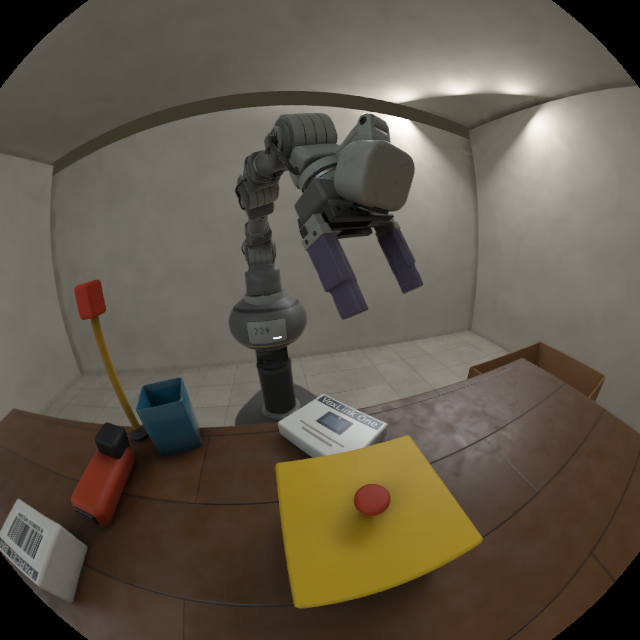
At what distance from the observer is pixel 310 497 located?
162 mm

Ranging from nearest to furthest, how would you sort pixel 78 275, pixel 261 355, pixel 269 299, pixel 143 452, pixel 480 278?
pixel 143 452
pixel 269 299
pixel 261 355
pixel 78 275
pixel 480 278

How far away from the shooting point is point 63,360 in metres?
1.48

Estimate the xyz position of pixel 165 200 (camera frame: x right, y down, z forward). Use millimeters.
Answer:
(-1335, -1032, 1573)

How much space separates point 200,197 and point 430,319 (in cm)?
256.1

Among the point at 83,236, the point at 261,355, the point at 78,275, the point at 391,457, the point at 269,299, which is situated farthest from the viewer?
the point at 78,275

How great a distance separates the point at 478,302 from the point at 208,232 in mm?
2917

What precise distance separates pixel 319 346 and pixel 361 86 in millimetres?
2513

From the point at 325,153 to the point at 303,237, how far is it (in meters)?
0.10

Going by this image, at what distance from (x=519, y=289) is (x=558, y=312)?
1.652 feet

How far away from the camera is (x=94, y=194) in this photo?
133.4 centimetres

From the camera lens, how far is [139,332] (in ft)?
6.08

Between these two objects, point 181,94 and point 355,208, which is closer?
point 355,208

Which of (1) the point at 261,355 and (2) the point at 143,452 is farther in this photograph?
(1) the point at 261,355

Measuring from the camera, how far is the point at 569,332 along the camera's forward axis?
1.21m

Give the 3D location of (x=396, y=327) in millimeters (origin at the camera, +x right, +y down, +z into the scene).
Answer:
(786, 77, 2359)

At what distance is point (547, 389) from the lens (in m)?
0.35

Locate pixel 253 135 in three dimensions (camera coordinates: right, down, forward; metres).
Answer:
(-0.570, -1.581, 1.556)

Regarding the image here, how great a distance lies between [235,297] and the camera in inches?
77.26

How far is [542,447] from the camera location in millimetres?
228

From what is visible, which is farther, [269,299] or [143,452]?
[269,299]

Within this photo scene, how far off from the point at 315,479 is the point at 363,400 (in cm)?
147.5

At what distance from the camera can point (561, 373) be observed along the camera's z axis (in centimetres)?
113.4
